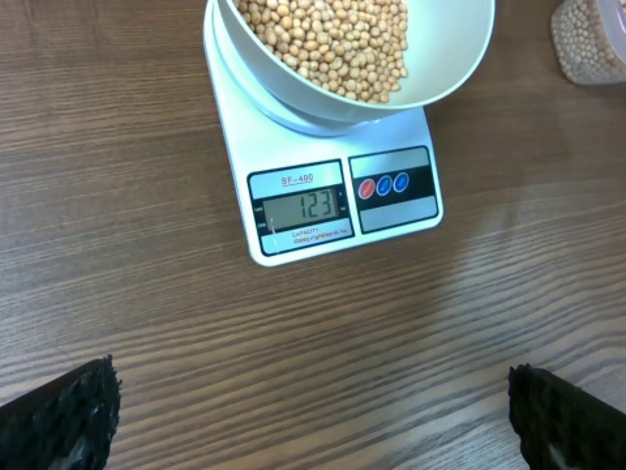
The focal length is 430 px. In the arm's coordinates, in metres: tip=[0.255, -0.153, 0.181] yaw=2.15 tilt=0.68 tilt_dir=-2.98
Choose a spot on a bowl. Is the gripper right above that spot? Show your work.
Bowl: pixel (449, 24)
Where the gripper would land: (232, 329)
Gap right in the image ≈ 0.123 m
Gap up in the image ≈ 0.199 m
Image right, in the arm's axes = (cos(yaw), sin(yaw)) = (cos(2.15), sin(2.15)) = (-0.547, 0.837)
Image up, in the arm's axes = (-sin(yaw), cos(yaw)) = (-0.837, -0.547)
Move = gap right × image right + gap up × image up = 0.123 × (-0.547, 0.837) + 0.199 × (-0.837, -0.547) = (-0.234, -0.006) m
New position = tip + move = (0.255, -0.153) + (-0.234, -0.006) = (0.021, -0.159) m
Length of the move = √((-0.234)² + (-0.006)²) = 0.234 m
Lined up (within 0.02 m)? 0.234 ≥ 0.02, so no
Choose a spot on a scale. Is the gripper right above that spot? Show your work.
Scale: pixel (337, 182)
Where the gripper would land: (232, 329)
Gap right in the image ≈ 0.065 m
Gap up in the image ≈ 0.101 m
Image right, in the arm's axes = (cos(yaw), sin(yaw)) = (cos(2.15), sin(2.15)) = (-0.547, 0.837)
Image up, in the arm's axes = (-sin(yaw), cos(yaw)) = (-0.837, -0.547)
Move = gap right × image right + gap up × image up = 0.065 × (-0.547, 0.837) + 0.101 × (-0.837, -0.547) = (-0.120, -0.001) m
New position = tip + move = (0.255, -0.153) + (-0.120, -0.001) = (0.135, -0.154) m
Length of the move = √((-0.120)² + (-0.001)²) = 0.120 m
Lined up (within 0.02 m)? 0.120 ≥ 0.02, so no
